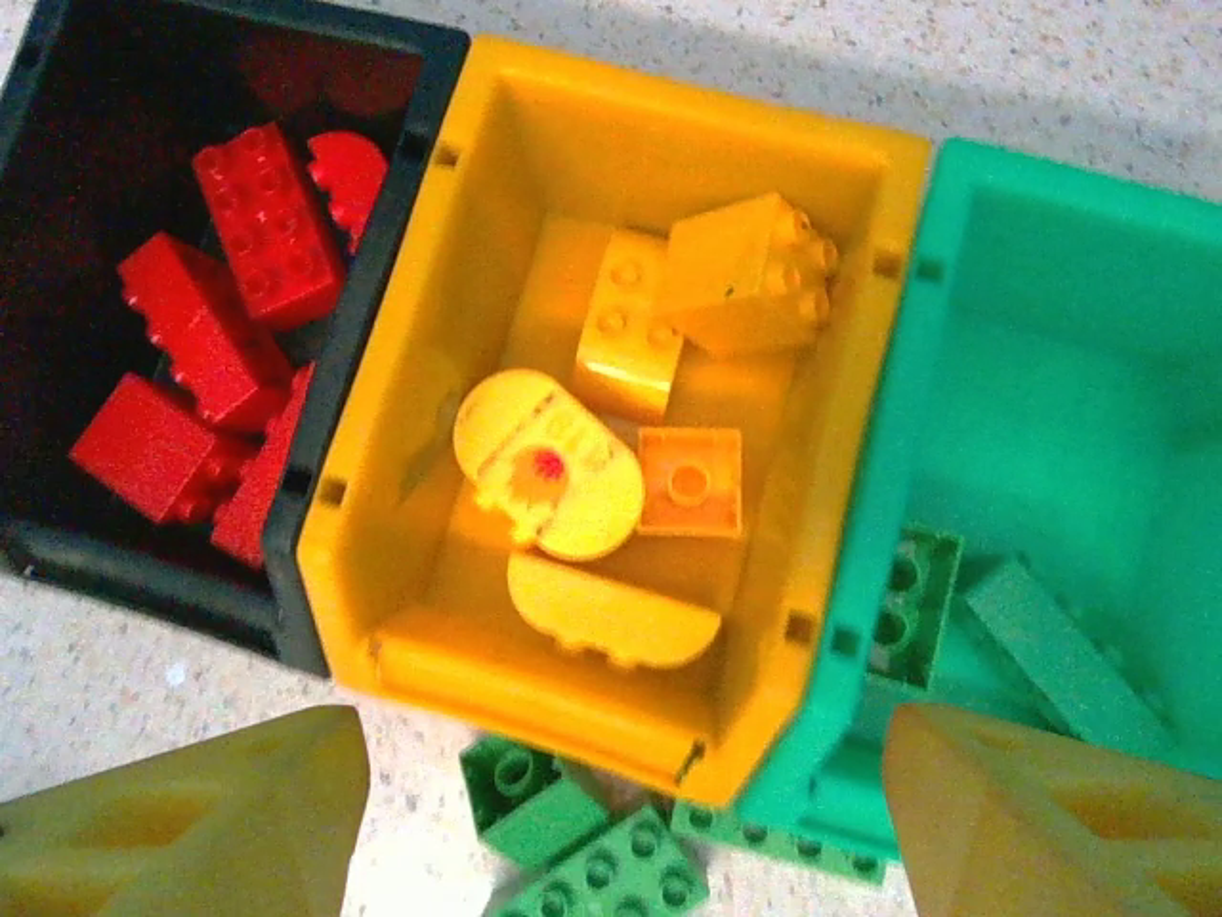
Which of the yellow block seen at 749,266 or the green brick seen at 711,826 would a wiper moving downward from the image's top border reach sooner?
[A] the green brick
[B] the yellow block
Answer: B
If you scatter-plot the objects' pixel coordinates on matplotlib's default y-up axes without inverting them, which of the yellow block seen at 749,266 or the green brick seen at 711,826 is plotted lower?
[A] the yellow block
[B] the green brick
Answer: A
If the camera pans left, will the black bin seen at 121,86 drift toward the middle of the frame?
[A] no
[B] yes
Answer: B
